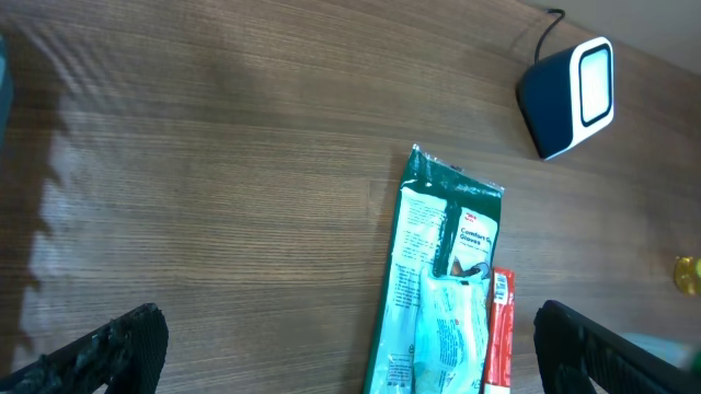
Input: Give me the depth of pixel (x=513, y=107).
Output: 454 millimeters.
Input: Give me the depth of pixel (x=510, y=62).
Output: 465 millimeters.
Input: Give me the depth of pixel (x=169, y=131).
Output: 285 millimeters.
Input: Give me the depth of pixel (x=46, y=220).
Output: 245 millimeters.
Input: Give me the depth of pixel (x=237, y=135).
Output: 307 millimeters.
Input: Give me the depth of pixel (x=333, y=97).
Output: 350 millimeters.
